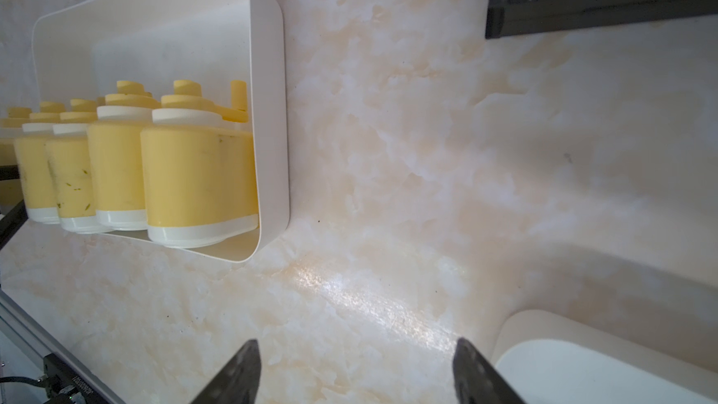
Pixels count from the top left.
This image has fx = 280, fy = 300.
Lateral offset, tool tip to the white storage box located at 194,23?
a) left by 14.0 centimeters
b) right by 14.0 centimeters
a
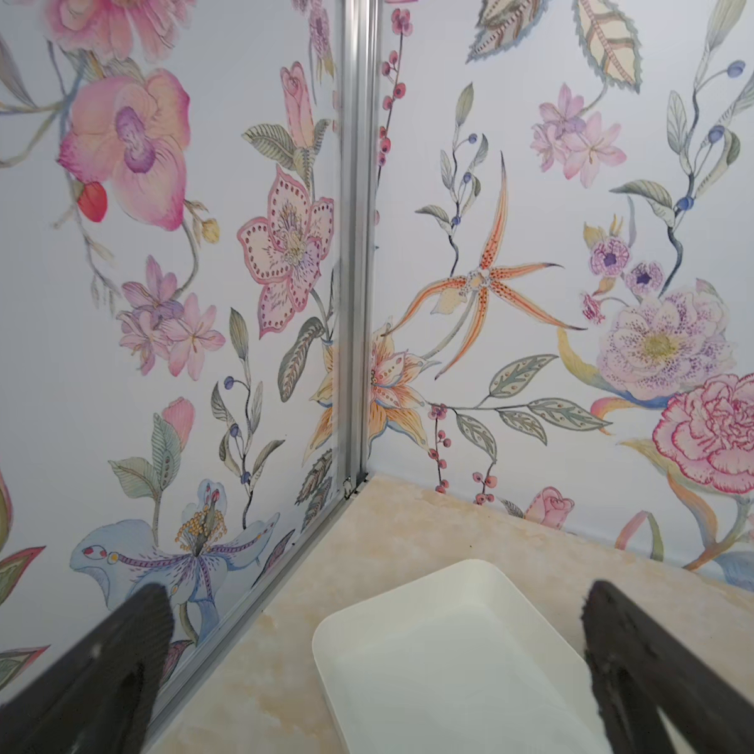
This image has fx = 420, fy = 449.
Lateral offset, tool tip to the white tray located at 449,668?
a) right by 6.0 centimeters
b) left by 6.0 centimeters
a
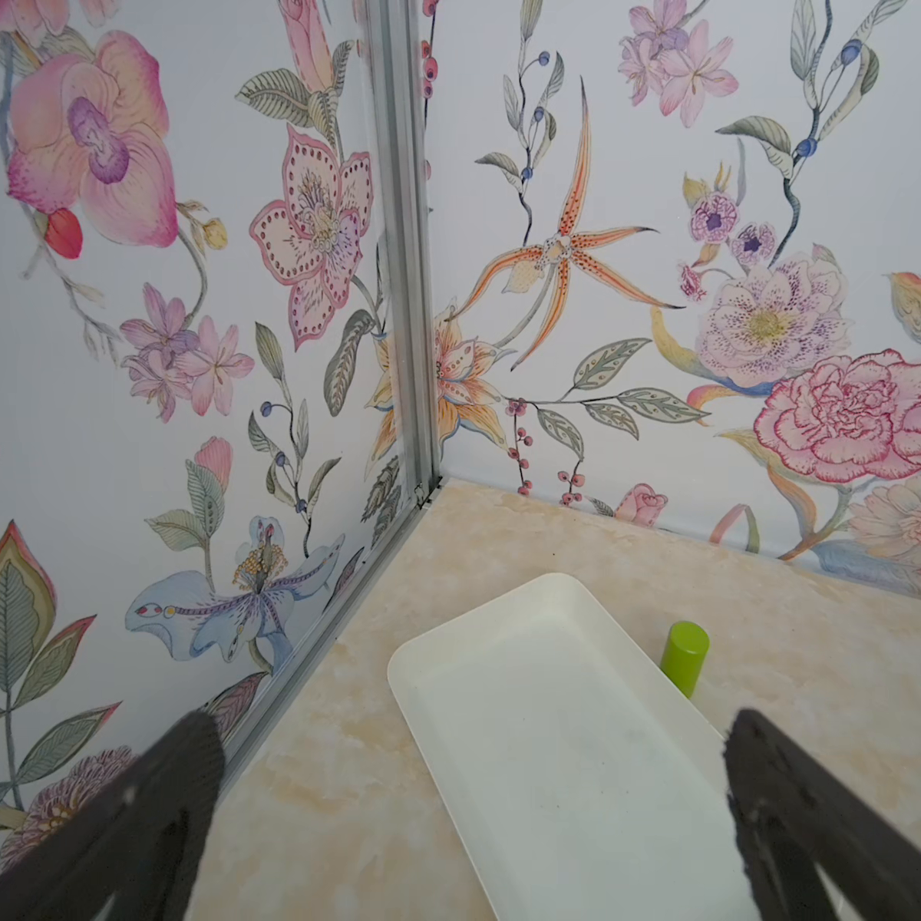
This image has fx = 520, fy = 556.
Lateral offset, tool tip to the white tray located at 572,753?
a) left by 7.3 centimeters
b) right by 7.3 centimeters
b
